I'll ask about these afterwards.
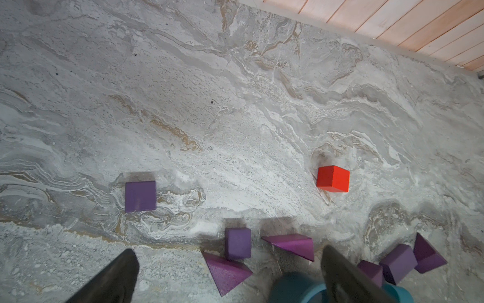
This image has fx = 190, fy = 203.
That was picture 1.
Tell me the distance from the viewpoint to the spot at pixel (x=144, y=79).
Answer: 22.5 cm.
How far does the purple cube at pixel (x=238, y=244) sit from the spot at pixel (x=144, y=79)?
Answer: 21.8 cm.
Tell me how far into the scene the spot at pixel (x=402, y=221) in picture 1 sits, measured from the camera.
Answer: 34.3 cm.
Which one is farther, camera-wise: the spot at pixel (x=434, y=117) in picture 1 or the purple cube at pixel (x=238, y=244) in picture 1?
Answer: The spot at pixel (x=434, y=117) in picture 1.
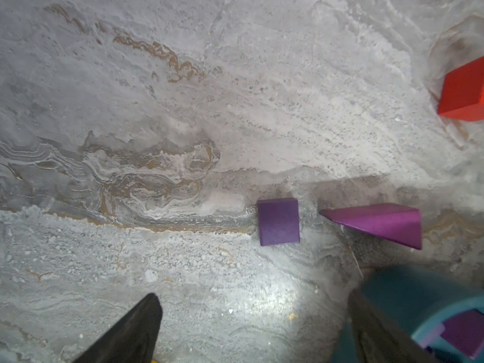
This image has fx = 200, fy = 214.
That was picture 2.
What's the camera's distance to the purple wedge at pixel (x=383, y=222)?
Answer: 12.5 cm.
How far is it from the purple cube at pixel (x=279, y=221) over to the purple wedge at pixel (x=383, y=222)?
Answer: 6.7 cm.
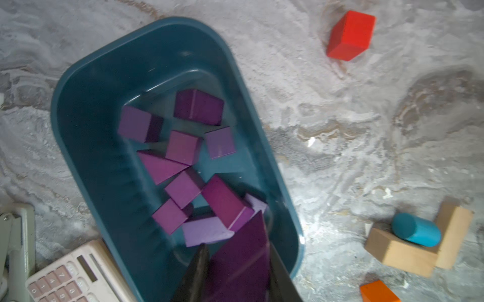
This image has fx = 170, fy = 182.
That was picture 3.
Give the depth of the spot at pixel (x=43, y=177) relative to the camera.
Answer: 21.0 cm.
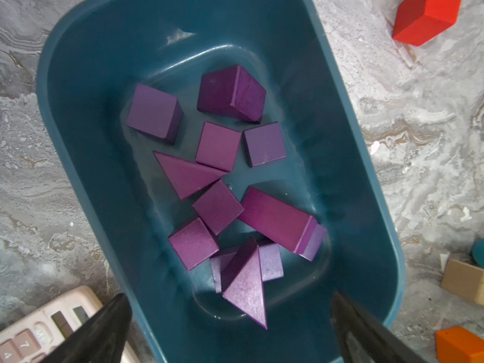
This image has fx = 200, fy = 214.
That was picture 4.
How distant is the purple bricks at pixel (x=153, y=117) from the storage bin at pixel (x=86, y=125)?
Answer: 4.2 cm.
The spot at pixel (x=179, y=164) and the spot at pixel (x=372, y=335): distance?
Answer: 13.1 cm.
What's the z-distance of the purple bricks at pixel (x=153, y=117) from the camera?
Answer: 14.2 cm.
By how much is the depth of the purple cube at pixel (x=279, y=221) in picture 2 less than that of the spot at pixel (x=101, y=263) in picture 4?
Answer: 2.6 cm.
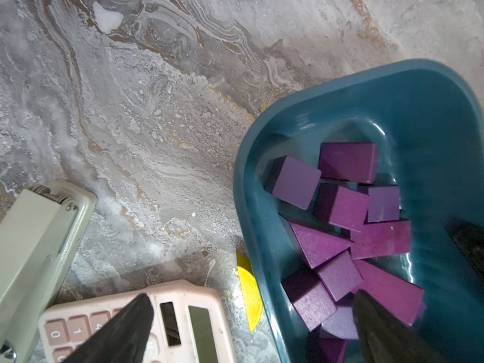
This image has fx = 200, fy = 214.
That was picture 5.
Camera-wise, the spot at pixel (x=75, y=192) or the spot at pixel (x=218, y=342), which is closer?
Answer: The spot at pixel (x=218, y=342).
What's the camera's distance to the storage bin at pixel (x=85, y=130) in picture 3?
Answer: 16.5 cm.
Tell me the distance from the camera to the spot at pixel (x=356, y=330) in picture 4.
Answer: 7.7 cm.
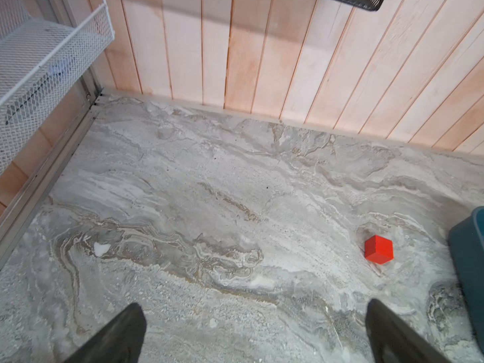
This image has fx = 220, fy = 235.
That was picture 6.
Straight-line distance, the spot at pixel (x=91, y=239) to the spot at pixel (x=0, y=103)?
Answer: 17.2 cm.
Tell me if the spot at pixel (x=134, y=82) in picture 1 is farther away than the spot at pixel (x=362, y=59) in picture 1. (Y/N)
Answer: N.
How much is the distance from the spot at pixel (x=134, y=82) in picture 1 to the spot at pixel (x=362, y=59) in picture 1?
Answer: 40.5 cm.
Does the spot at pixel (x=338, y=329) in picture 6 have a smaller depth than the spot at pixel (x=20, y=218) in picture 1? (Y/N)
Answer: N.
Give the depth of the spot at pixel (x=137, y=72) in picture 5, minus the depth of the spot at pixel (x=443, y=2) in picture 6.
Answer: -18.1 cm.
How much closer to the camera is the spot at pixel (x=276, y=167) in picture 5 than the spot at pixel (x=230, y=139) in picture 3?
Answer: 3.3 cm.
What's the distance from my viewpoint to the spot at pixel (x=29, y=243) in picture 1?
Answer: 16.2 cm.
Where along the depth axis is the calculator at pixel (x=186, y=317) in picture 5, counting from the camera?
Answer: 14.7 cm.
